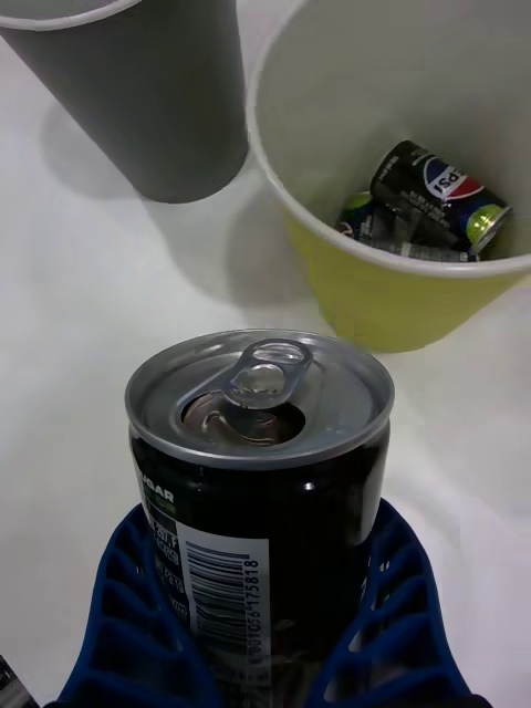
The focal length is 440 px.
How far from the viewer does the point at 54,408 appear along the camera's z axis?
1.448 ft

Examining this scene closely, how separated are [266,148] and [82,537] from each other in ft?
1.21

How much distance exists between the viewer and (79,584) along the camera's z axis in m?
0.39

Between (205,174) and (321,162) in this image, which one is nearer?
(321,162)

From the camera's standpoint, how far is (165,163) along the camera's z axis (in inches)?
16.49

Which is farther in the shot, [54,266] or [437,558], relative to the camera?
[54,266]

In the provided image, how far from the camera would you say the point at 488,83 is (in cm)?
29.7

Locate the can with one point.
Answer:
(261, 488)

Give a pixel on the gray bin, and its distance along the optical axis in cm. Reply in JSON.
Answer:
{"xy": [154, 99], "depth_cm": 34.3}

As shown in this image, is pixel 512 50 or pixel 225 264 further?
pixel 225 264

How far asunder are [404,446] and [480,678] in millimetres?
181

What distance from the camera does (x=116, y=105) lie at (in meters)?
0.35

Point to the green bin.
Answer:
(387, 299)

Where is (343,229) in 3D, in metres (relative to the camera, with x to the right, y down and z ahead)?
(0.076, -0.118, 0.401)

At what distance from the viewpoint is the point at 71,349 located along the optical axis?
0.46 metres

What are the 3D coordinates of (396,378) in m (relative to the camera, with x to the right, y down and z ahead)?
(0.125, 0.020, 0.402)

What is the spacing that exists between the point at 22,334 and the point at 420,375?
415 millimetres

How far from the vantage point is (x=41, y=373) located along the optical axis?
1.492ft

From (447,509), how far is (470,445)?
0.06 meters

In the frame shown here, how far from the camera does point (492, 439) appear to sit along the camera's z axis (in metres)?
0.38
